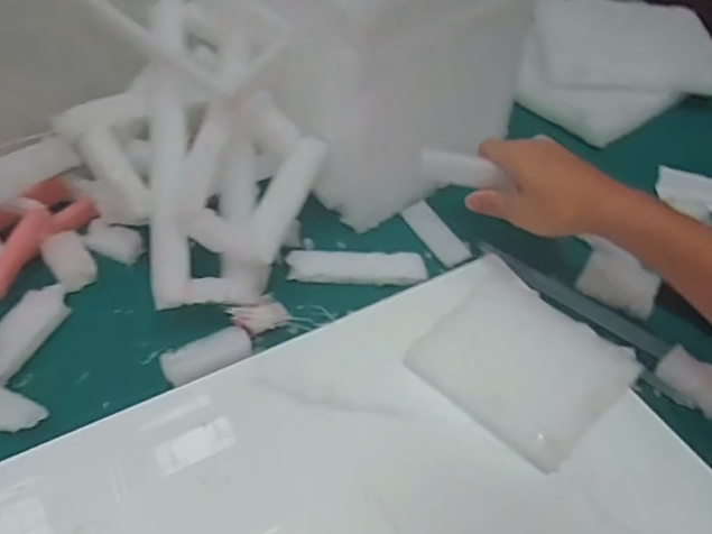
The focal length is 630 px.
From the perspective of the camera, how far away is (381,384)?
47.1 centimetres

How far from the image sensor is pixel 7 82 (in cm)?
55.9

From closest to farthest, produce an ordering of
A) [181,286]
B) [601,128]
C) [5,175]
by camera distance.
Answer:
[181,286]
[5,175]
[601,128]

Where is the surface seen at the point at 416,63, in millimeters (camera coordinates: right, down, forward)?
(50, -169, 519)

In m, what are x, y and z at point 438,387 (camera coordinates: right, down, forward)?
(0.061, 0.089, 0.460)

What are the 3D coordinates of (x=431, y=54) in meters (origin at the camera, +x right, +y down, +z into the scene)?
(0.063, -0.177, 0.522)

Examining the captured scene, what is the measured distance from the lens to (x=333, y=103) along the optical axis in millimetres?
509

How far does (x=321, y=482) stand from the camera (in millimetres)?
417

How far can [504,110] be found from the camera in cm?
61.6

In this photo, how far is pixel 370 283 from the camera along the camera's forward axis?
547 mm

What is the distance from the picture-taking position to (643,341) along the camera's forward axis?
1.688 ft

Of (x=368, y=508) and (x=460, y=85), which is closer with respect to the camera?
(x=368, y=508)

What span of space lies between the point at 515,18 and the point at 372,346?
0.32m

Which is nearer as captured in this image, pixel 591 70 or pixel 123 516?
pixel 123 516

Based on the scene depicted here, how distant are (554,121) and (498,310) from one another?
0.32m

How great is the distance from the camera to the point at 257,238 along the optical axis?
0.47 m

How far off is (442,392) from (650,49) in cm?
55.0

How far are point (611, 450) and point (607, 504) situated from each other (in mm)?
38

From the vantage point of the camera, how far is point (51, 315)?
51.0 cm

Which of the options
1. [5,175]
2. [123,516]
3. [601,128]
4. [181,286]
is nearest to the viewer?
[123,516]

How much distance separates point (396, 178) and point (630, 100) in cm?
32.6

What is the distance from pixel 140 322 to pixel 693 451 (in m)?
0.43
